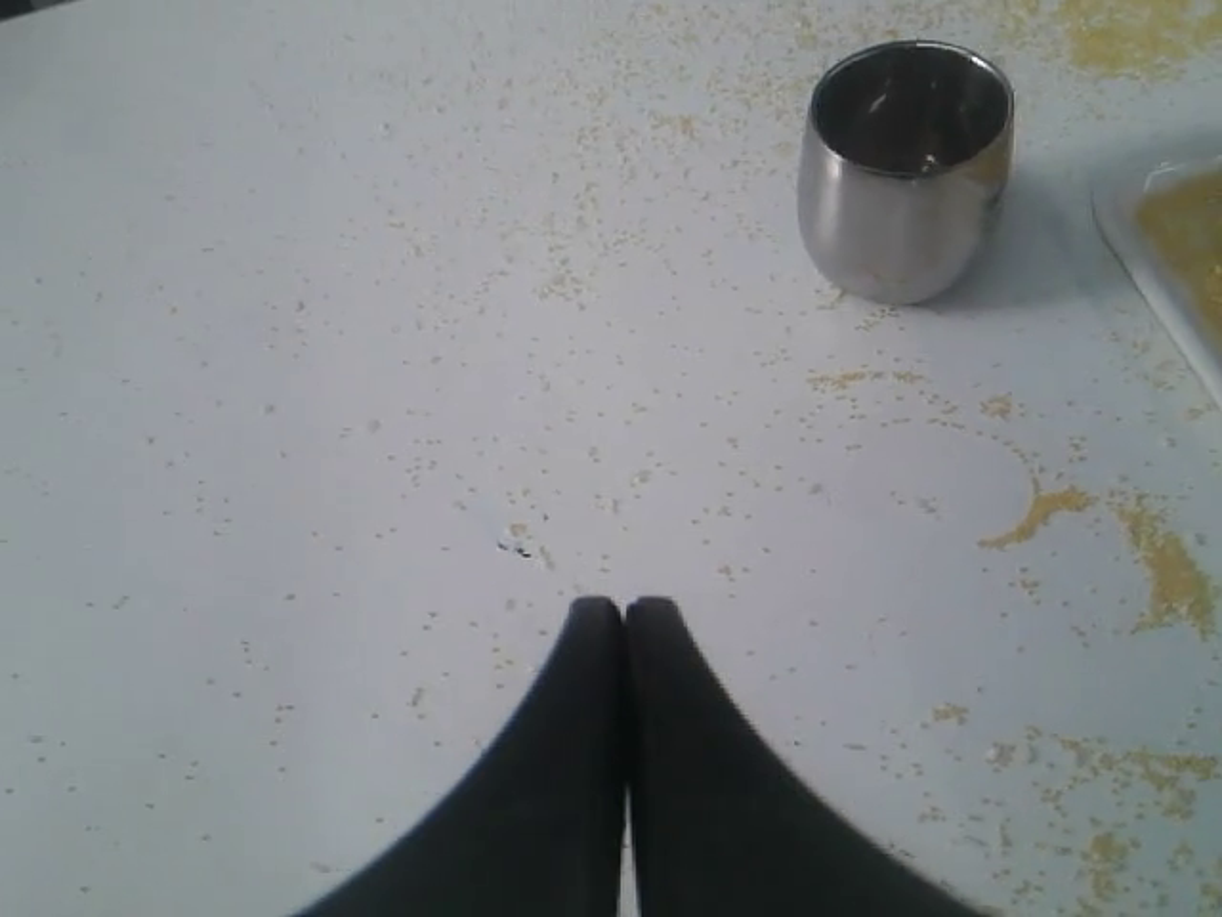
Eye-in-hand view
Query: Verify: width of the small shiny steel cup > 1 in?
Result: yes
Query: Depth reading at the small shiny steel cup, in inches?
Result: Somewhere near 13.3 in.
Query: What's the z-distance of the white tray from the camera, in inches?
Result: Maybe 14.8 in.
